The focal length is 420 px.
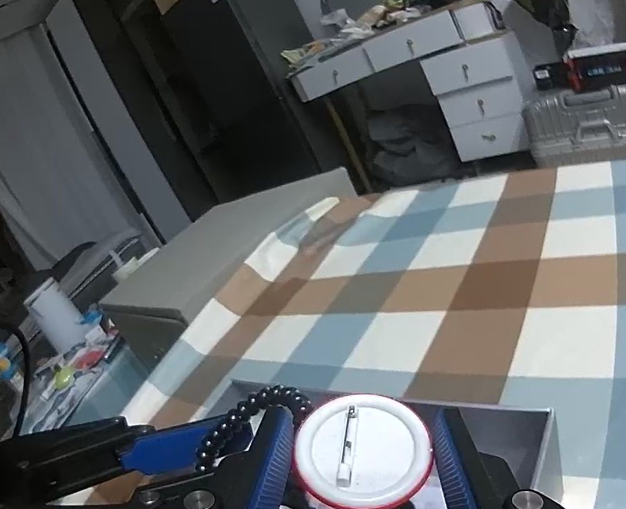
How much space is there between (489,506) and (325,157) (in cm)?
208.5

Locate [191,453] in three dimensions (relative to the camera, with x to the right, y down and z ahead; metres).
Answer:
(-0.054, 0.082, 0.161)

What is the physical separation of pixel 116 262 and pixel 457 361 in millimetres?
1665

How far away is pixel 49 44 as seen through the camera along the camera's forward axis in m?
2.597

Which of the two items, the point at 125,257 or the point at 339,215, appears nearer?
the point at 339,215

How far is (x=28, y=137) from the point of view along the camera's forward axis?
273.9cm

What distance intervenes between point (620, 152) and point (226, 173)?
2.109 meters

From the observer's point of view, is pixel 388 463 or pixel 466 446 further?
pixel 388 463

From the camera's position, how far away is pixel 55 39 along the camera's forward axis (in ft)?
8.482

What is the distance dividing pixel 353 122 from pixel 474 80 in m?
0.781

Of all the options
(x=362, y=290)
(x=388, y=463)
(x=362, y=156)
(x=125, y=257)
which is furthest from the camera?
(x=362, y=156)

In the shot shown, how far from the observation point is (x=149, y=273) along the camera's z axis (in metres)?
0.731

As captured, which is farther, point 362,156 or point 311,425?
point 362,156

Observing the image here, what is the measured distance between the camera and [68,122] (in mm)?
2943

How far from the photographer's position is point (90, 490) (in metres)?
0.316

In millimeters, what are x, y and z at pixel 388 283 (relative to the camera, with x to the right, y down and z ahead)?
(69, 26, 385)

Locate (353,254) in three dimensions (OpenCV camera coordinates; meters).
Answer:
(0.045, 0.000, 0.477)

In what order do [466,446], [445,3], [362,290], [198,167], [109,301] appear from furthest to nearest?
[198,167] > [445,3] > [109,301] > [362,290] > [466,446]

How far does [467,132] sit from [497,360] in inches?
60.71

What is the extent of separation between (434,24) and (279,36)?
2.877ft

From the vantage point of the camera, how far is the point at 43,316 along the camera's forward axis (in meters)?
1.068

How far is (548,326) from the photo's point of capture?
0.781 ft

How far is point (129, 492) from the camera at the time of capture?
290 millimetres
